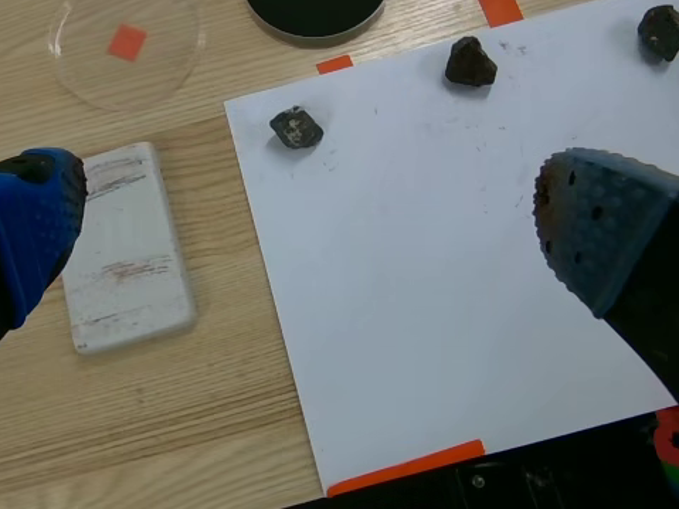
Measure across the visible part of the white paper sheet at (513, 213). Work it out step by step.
Actual size ≈ 17.5 cm
Opposite edges: (481, 89), (569, 431)
Size in pixels = √((569 − 481)² + (431 − 89)²) = 353 px
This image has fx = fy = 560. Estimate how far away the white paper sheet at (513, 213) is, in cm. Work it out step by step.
Distance from the camera = focal length × actual size / size in pixels = 560 × 17.5 / 353 = 27.8 cm
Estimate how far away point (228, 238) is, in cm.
29.6
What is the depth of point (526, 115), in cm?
29.9
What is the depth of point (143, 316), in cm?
27.9
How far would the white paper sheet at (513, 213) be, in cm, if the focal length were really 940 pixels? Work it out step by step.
Distance from the camera = focal length × actual size / size in pixels = 940 × 17.5 / 353 = 46.6 cm
